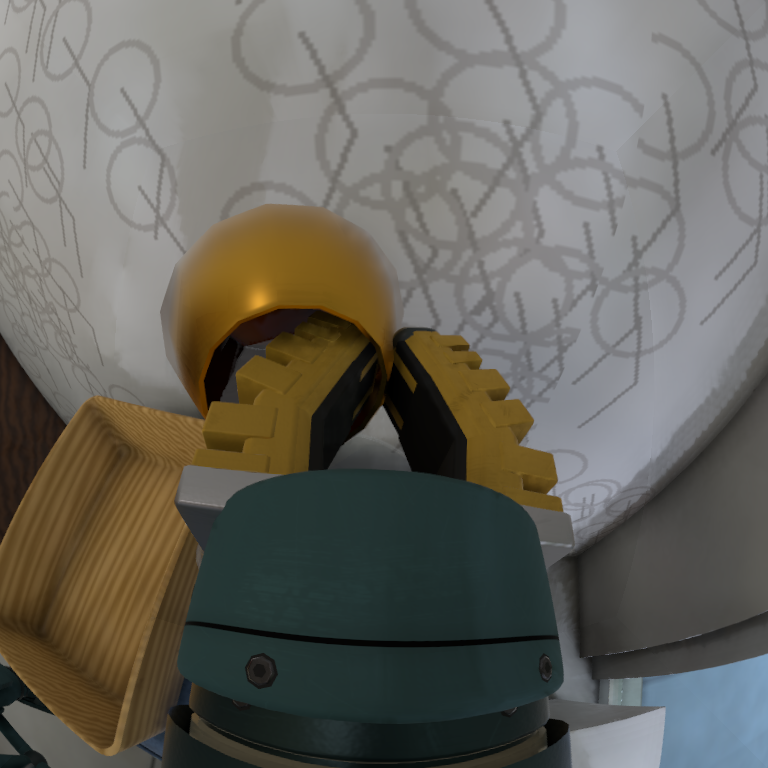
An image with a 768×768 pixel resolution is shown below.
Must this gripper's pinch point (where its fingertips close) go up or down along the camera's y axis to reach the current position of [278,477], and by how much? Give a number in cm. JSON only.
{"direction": "down", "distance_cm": 1.7}

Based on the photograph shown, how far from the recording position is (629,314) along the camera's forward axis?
208mm

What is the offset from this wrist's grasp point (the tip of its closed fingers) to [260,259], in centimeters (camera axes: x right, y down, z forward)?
(-3.4, -3.2, -3.0)

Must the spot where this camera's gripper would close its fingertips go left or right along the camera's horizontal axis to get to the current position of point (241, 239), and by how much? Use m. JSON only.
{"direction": "left", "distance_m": 0.043}

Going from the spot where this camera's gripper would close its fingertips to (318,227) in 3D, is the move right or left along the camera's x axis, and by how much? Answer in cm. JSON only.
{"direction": "left", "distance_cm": 2.0}

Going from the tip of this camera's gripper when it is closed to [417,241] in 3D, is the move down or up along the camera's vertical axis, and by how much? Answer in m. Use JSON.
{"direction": "up", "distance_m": 0.088}

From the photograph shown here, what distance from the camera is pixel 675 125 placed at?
0.353 ft

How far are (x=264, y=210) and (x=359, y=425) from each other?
0.079 meters

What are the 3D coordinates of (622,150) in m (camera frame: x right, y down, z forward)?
(0.138, -0.135, 0.133)

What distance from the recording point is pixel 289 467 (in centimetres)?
6.4

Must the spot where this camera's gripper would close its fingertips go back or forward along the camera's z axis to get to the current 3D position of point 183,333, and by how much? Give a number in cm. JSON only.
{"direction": "back", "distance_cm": 2.7}

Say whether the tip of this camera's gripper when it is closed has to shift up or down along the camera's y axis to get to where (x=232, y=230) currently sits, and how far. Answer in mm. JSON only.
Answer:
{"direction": "up", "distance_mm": 45}

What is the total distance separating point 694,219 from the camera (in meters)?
0.143

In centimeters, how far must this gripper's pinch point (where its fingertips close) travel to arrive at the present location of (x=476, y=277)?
13.5

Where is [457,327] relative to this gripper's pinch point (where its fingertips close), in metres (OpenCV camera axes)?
(0.055, -0.039, 0.130)

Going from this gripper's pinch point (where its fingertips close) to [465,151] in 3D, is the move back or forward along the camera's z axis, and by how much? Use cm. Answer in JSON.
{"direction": "forward", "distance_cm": 4.1}

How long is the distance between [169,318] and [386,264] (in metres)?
0.080

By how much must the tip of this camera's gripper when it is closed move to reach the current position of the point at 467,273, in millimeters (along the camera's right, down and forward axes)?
(56, -70, 98)

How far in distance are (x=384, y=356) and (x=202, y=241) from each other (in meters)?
0.072

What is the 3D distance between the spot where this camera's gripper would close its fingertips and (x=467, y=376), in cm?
3.3
